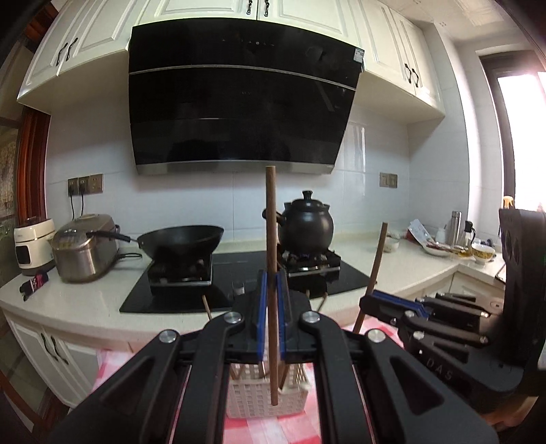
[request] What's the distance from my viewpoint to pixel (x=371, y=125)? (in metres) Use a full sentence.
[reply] From the lens, pixel (x=371, y=125) is about 1.113 m away.
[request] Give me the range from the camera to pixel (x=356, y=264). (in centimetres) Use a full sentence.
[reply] Pixel (x=356, y=264) lies at roughly 80.7 cm from the camera.
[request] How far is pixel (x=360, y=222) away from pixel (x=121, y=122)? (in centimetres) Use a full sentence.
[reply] The distance from pixel (x=360, y=222) to pixel (x=121, y=122) is 144.7 cm.
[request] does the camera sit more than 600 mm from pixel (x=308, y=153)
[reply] Yes
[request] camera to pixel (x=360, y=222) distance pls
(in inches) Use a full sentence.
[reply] Relative to the camera, pixel (x=360, y=222) sits at a depth of 47.5 in.
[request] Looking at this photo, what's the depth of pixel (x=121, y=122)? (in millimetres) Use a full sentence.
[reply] The range from the camera to pixel (x=121, y=122) is 747 mm.
